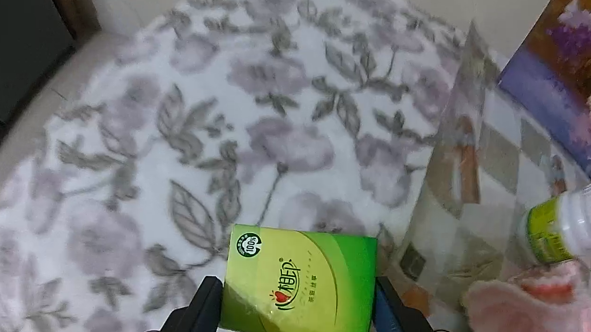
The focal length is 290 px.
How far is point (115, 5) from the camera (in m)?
0.65
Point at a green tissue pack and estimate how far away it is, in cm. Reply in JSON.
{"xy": [290, 284], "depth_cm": 10.6}
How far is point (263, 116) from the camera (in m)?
0.22
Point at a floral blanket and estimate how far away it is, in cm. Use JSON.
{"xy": [285, 98], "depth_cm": 23.0}
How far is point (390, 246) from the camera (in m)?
0.20
